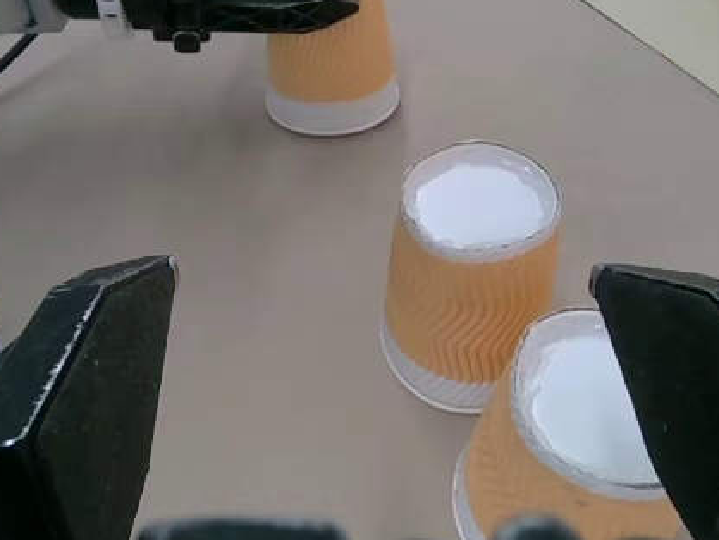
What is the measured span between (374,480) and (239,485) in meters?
0.049

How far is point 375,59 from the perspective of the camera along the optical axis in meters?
0.358

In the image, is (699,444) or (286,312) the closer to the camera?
(699,444)

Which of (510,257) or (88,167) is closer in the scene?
(510,257)

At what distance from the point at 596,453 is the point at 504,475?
0.034m

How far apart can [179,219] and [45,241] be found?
6.7cm

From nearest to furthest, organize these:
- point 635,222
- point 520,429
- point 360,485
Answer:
1. point 520,429
2. point 360,485
3. point 635,222

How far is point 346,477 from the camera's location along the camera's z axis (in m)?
0.248

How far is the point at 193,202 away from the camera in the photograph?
1.127ft

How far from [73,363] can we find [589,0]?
470mm

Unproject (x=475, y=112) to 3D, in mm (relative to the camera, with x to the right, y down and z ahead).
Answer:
(65, -89, 381)

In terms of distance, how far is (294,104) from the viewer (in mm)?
358

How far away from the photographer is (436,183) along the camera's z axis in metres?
0.233

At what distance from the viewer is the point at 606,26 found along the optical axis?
433 mm

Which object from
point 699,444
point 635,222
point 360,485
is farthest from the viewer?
point 635,222

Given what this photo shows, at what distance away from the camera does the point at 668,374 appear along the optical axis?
0.084m

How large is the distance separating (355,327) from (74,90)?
25.2cm

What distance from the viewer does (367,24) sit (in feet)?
1.114

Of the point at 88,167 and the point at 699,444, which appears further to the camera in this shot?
the point at 88,167

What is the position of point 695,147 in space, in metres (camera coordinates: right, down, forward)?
(0.176, -0.065, 0.356)

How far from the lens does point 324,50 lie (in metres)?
0.334

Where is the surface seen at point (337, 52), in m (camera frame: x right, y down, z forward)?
(-0.011, -0.110, 0.338)

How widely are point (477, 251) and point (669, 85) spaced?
24.3 centimetres
